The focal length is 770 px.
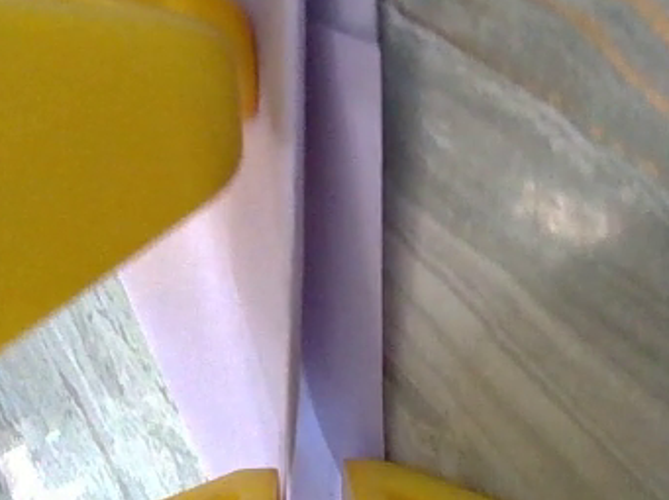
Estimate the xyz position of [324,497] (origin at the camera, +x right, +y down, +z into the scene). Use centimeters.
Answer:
(-0.1, 3.2, 10.2)

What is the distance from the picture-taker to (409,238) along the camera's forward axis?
0.079 meters

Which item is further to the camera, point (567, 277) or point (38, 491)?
point (38, 491)

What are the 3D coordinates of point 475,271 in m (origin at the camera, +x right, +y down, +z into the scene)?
(0.013, 0.002, 0.073)

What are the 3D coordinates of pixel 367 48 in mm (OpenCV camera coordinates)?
(3, -20, 73)

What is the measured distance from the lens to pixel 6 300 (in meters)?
0.060

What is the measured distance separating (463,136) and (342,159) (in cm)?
1.6

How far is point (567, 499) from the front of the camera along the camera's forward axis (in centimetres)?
7.4

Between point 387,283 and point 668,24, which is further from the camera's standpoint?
point 387,283

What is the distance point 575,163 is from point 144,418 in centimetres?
11.1

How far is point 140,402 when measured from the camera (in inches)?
5.82

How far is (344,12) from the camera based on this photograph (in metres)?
0.074

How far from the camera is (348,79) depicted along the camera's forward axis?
0.076 meters

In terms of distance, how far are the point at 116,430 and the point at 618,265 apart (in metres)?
0.127

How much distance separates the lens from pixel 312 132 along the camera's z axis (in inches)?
3.27

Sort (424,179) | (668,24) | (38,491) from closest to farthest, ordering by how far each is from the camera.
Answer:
(668,24) → (424,179) → (38,491)

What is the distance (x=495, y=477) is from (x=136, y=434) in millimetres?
95

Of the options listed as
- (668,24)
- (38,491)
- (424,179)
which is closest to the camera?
(668,24)

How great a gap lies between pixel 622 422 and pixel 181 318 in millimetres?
74

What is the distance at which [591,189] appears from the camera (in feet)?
0.201

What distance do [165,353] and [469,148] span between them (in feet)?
0.257

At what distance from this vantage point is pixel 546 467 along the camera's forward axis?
0.074 metres
